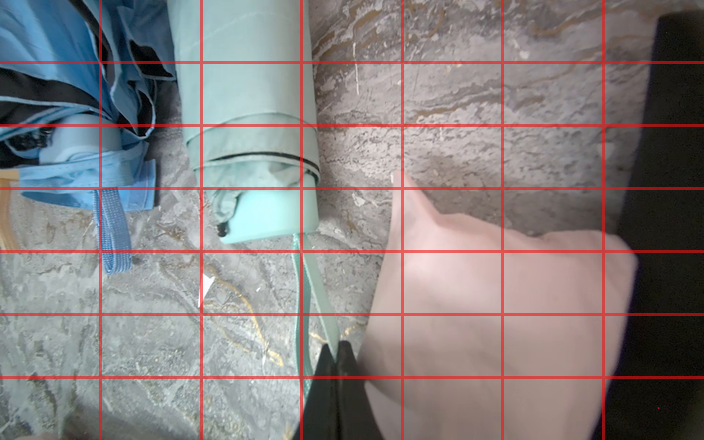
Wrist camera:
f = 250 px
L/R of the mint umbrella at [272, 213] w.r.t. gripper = left
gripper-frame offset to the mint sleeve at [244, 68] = left: 40 millimetres; up: 94 millimetres; forward: 52 millimetres
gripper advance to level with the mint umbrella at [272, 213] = 21 millimetres
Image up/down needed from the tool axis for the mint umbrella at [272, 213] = up
